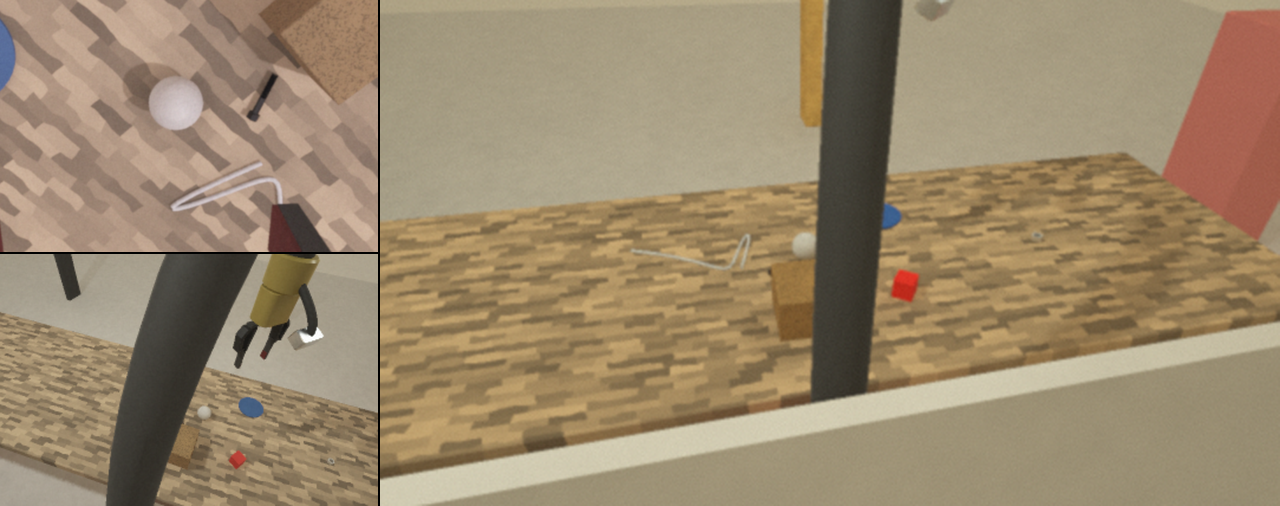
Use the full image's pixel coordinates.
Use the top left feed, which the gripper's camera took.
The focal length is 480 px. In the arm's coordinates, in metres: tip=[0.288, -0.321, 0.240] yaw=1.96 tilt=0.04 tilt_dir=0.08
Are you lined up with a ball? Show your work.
Ball: at (175, 103)
Spot straight below the gripper: (135, 12)
Gap right in the picture ≈ 0.029 m
Gap up in the picture ≈ -0.061 m
Picture right, in the arm's axes = (cos(yaw), sin(yaw)) = (cos(1.96), sin(1.96)) = (-0.379, 0.925)
Picture up, in the arm's axes = (-sin(yaw), cos(yaw)) = (-0.925, -0.379)
Move = gap right × picture right + gap up × picture up = 0.029 × (-0.379, 0.925) + (-0.061) × (-0.925, -0.379) = (0.045, 0.050) m
Target = tip + move = (0.288, -0.321) + (0.045, 0.050) = (0.333, -0.271) m
Length of the move = √(0.045² + 0.050²) = 0.067 m
Lined up (within 0.02 m)? 0.067 ≥ 0.02, so no
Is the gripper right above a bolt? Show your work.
Bolt: at (261, 99)
Spot straight below the gripper: (135, 12)
Gap right in the picture ≈ 0.103 m
Gap up in the picture ≈ -0.073 m
Picture right, in the arm's axes = (cos(yaw), sin(yaw)) = (cos(1.96), sin(1.96)) = (-0.379, 0.925)
Picture up, in the arm's axes = (-sin(yaw), cos(yaw)) = (-0.925, -0.379)
Move = gap right × picture right + gap up × picture up = 0.103 × (-0.379, 0.925) + (-0.073) × (-0.925, -0.379) = (0.028, 0.123) m
Target = tip + move = (0.288, -0.321) + (0.028, 0.123) = (0.316, -0.198) m
Length of the move = √(0.028² + 0.123²) = 0.126 m
Lined up (within 0.02 m)? 0.126 ≥ 0.02, so no
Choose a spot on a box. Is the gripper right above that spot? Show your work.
Box: at (352, 14)
Spot straight below the gripper: (135, 12)
Gap right in the picture ≈ 0.141 m
Gap up in the picture ≈ 0.009 m
Picture right, in the arm's axes = (cos(yaw), sin(yaw)) = (cos(1.96), sin(1.96)) = (-0.379, 0.925)
Picture up, in the arm's axes = (-sin(yaw), cos(yaw)) = (-0.925, -0.379)
Move = gap right × picture right + gap up × picture up = 0.141 × (-0.379, 0.925) + 0.009 × (-0.925, -0.379) = (-0.062, 0.127) m
Target = tip + move = (0.288, -0.321) + (-0.062, 0.127) = (0.226, -0.194) m
Length of the move = √((-0.062)² + 0.127²) = 0.141 m
Lined up (within 0.02 m)? 0.141 ≥ 0.02, so no
